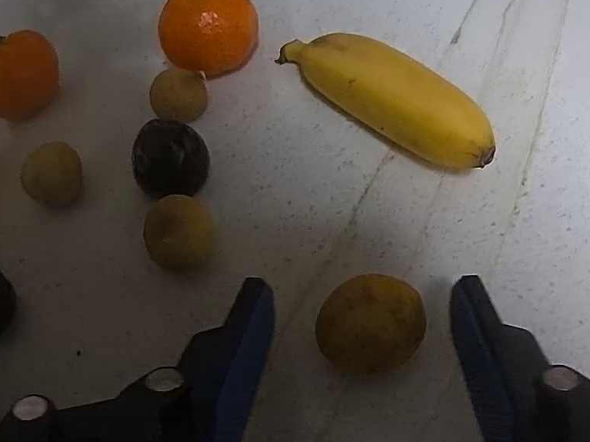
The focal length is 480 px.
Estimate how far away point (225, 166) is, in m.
0.171
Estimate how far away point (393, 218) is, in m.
0.153
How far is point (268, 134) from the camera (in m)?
0.180
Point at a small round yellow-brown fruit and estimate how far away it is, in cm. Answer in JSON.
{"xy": [373, 324], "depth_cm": 10.7}
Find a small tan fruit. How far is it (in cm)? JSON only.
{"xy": [52, 177], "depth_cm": 14.8}
